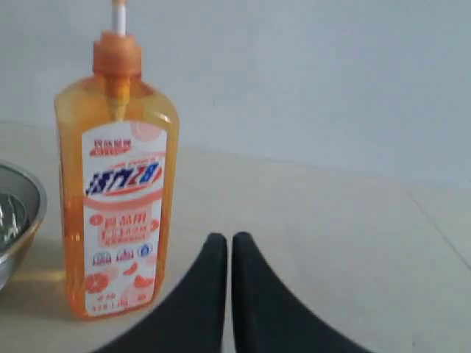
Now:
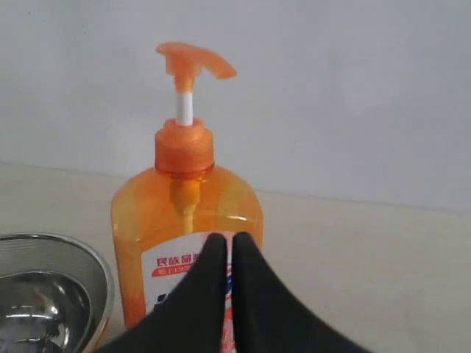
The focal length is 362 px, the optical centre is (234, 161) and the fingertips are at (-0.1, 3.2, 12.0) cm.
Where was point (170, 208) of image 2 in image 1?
[105, 101]
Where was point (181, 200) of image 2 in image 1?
[114, 95]
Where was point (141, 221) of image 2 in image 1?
[82, 109]
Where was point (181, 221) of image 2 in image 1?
[114, 112]
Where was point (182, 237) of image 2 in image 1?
[115, 124]
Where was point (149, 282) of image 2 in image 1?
[87, 159]
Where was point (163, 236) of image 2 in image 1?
[100, 122]
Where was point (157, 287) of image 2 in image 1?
[93, 166]
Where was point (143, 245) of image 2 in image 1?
[83, 127]
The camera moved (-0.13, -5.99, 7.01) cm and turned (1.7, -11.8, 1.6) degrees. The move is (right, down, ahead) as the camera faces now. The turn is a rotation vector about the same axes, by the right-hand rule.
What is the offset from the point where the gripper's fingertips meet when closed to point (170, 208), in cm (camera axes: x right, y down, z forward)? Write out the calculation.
Match in image 1: (105, 101)
Lens distortion: small
With the camera's turn undone = (105, 101) rotated by (-1.7, 11.8, -1.6) degrees = (183, 117)
Parallax in y = 117 − 208 = -91 px
Pixels from centre = 117 − 161 = -44 px
Depth = (focal length × move down − pixels from centre × move ahead) / parallax = (362 × (-5.99) − (-44) × 7.01) / (-91) = (-2168.38 − (-308.44)) / (-91) = -1859.94 / (-91) = 20.4 cm
Right of the camera = (x − centre x) × depth / focal length = (170 − 234) × 20.4 / 362 = -3.6 cm
Down from the camera = (y − centre y) × depth / focal length = (208 − 161) × 20.4 / 362 = 2.6 cm
Offset = (right, down, depth) − fingertips = (-3.6, 2.6, 20.4) − (-0.1, 3.2, 12.0) = (-3.5, -0.6, 8.4) cm
If I closed now, would that point be between the fingertips? no
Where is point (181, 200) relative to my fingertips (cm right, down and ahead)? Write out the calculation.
Match in image 1: (114, 95)
Lens distortion: small
With the camera's turn undone = (114, 95) rotated by (-1.7, 11.8, -1.6) degrees = (191, 111)
Parallax in y = 111 − 200 = -89 px
Pixels from centre = 111 − 161 = -50 px
Depth = (focal length × move down − pixels from centre × move ahead) / parallax = (362 × (-5.99) − (-50) × 7.01) / (-89) = (-2168.38 − (-350.5)) / (-89) = -1817.88 / (-89) = 20.4 cm
Right of the camera = (x − centre x) × depth / focal length = (181 − 234) × 20.4 / 362 = -3.0 cm
Down from the camera = (y − centre y) × depth / focal length = (200 − 161) × 20.4 / 362 = 2.2 cm
Offset = (right, down, depth) − fingertips = (-3.0, 2.2, 20.4) − (-0.1, 3.2, 12.0) = (-2.9, -1.0, 8.4) cm
If I closed now, would that point be between the fingertips? no
